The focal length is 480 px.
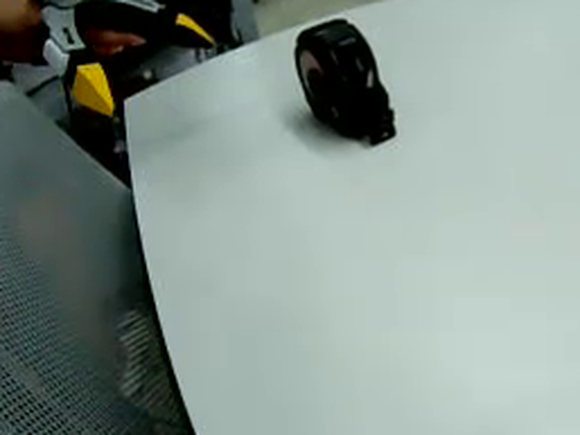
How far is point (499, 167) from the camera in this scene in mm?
287

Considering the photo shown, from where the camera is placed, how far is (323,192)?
33.0 centimetres

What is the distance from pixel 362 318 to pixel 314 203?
11.3 centimetres

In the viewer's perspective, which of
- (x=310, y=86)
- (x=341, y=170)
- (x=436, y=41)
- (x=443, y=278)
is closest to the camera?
(x=443, y=278)

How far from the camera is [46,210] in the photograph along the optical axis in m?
0.32

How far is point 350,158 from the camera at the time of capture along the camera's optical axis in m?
0.35

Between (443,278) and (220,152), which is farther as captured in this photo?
(220,152)

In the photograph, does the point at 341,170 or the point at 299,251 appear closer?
the point at 299,251

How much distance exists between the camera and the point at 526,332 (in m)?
0.19

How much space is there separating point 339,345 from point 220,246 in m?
0.13

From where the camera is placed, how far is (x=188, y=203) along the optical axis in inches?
14.76

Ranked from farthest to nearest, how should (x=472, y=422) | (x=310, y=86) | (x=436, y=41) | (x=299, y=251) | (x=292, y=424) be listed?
(x=436, y=41), (x=310, y=86), (x=299, y=251), (x=292, y=424), (x=472, y=422)

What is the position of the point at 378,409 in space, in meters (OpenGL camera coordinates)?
(0.033, -0.080, -0.186)

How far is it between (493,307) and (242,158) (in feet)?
0.85

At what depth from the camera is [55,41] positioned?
0.35 metres

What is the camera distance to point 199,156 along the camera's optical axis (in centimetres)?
43.3

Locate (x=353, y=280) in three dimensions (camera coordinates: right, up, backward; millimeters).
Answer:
(33, -33, -248)

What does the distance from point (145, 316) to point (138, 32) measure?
263 millimetres

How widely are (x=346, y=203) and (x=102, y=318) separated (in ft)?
0.58

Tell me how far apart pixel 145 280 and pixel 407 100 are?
26.3 centimetres

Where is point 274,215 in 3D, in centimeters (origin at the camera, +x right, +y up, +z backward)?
(-1.1, 0.1, -32.4)

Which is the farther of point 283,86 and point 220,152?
point 283,86

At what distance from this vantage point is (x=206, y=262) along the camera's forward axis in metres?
0.31
